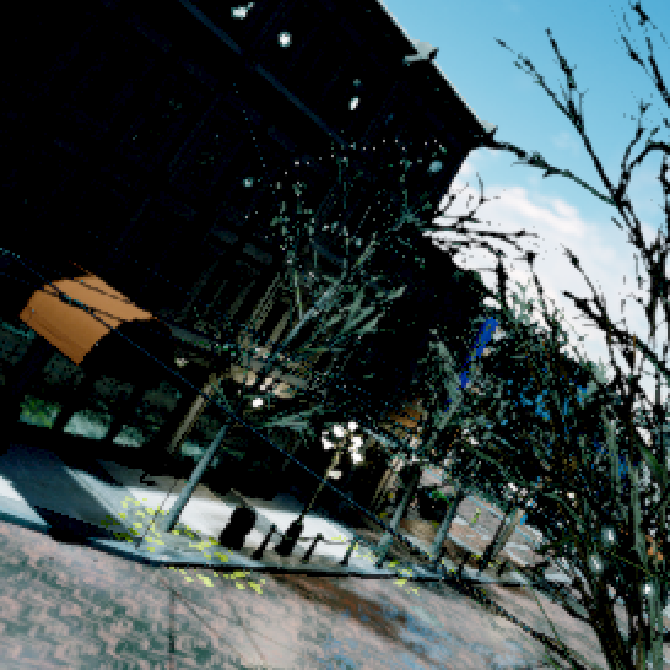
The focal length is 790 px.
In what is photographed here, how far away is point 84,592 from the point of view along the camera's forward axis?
16219 millimetres

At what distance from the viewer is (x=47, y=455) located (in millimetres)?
21455

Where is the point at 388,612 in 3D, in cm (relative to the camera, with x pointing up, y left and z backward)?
(-708, -182, -2355)

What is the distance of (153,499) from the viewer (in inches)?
874

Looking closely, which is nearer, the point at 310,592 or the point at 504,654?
the point at 310,592

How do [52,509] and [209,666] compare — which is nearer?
[209,666]

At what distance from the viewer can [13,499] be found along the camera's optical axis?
59.3 feet

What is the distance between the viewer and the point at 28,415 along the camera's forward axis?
21.1 meters

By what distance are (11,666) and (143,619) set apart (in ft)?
11.0

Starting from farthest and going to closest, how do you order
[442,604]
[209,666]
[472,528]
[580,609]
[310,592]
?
[472,528] → [580,609] → [442,604] → [310,592] → [209,666]

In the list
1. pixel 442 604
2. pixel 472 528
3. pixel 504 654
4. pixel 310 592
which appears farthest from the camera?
pixel 472 528

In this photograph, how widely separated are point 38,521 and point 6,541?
101cm

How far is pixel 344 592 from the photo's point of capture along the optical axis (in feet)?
76.3

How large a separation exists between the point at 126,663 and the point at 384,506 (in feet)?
65.0

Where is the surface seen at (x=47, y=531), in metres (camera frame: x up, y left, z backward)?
(-3.34, 5.09, -17.67)

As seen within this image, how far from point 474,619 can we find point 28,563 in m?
15.5

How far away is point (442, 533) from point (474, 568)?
287 centimetres

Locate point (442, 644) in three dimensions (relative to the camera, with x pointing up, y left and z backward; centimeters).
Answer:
(-790, -324, -2325)

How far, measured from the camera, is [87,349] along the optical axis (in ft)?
53.2

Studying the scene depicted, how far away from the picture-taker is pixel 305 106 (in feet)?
71.7

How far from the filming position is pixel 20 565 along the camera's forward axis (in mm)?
16025

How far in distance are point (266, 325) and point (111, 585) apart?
9.35m
